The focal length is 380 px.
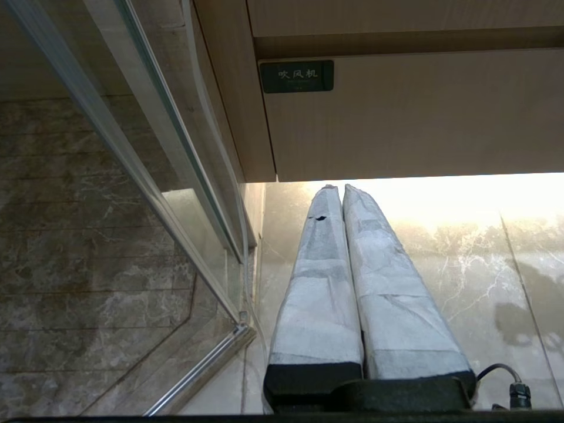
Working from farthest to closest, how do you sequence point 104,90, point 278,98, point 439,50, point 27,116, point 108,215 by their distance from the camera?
point 27,116
point 108,215
point 278,98
point 439,50
point 104,90

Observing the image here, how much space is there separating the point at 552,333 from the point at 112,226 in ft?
3.064

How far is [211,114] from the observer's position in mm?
506

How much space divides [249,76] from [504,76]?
349 mm

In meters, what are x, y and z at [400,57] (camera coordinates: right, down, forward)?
(0.154, -0.199, 0.481)

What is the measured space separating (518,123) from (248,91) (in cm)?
41.9

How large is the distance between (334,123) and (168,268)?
464mm

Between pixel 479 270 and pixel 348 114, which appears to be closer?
pixel 348 114

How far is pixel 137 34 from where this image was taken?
1.197ft

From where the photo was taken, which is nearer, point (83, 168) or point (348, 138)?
point (348, 138)

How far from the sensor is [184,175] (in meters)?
0.497

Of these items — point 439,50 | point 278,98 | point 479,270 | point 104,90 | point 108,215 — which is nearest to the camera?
point 104,90

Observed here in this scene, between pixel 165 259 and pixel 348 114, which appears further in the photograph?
pixel 165 259

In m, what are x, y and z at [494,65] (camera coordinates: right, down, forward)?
(0.283, -0.195, 0.487)

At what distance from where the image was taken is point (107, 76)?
1.028 feet

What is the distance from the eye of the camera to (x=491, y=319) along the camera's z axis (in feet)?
2.332

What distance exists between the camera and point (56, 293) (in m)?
0.786

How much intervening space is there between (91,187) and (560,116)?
37.87 inches

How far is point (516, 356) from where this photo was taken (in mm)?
667

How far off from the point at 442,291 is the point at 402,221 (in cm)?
18.0

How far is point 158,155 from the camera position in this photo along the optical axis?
0.409 meters

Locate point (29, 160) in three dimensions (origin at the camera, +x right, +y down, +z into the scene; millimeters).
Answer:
(-634, -129, 991)

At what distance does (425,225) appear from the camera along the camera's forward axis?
0.840 meters
